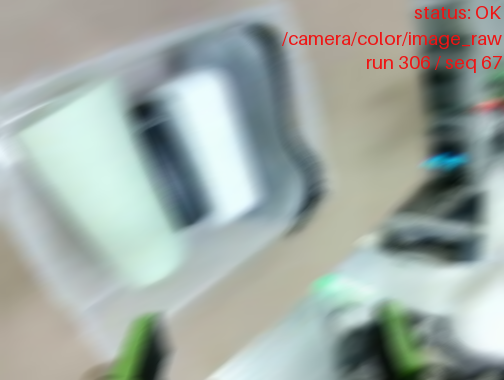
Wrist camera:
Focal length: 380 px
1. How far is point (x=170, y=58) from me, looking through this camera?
0.352 m
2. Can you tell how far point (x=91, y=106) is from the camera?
0.223 m
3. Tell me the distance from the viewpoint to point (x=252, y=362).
0.689 m
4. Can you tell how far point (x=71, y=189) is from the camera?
0.240 m
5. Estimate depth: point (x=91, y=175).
0.240 m
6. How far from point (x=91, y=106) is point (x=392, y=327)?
0.209 m
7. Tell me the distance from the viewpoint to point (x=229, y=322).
0.450 m
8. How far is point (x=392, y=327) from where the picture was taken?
0.115 m
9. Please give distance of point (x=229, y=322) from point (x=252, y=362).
0.295 m
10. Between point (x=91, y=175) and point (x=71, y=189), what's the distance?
0.018 m
